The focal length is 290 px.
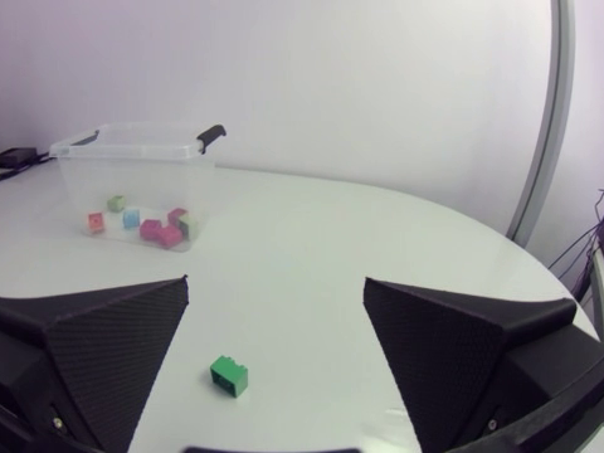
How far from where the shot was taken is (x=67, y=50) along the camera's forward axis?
0.587 meters

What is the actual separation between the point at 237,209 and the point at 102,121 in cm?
62.2

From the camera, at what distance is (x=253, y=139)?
751 millimetres

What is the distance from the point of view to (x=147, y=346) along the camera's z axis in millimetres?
69

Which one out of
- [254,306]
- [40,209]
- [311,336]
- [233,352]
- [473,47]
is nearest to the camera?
[233,352]

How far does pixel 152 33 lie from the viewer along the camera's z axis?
0.588 m

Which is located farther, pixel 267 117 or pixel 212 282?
pixel 267 117

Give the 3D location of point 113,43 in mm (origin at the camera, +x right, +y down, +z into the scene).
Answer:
(-562, -555, 595)

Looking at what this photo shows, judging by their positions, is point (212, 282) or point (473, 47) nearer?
point (212, 282)

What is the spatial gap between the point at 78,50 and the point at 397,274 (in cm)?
111.5

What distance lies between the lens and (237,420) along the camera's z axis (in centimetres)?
21.8

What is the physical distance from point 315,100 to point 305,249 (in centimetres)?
41.9

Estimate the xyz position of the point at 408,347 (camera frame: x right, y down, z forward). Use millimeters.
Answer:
(32, 36, 75)

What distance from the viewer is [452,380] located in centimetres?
5.4

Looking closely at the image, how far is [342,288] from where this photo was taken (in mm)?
406

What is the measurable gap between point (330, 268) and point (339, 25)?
1.899ft

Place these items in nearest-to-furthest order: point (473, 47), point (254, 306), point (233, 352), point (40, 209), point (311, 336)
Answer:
point (233, 352) < point (311, 336) < point (254, 306) < point (40, 209) < point (473, 47)

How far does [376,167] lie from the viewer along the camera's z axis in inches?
30.50

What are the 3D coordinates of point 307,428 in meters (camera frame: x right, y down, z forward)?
(0.009, 0.190, 0.221)

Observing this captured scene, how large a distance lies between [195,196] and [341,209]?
1.091 ft

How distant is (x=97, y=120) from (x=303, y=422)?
1001 mm

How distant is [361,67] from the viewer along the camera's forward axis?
2.080ft

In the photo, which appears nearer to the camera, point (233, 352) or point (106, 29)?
point (233, 352)
